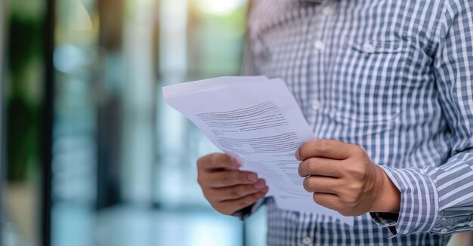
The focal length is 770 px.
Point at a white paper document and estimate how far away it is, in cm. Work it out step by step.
Pixel: (253, 130)
Edge pixels: (197, 81), (351, 224)
Size in the image = sqrt((351 - 197)**2 + (224 - 81)**2) = 210 px
Physical size ~ 25.0 cm
Depth = focal length * physical size / size in the image = 770 * 25.0 / 210 = 91.7 cm
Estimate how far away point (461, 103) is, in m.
0.99
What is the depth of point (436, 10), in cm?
102.5
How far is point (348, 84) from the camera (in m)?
1.07
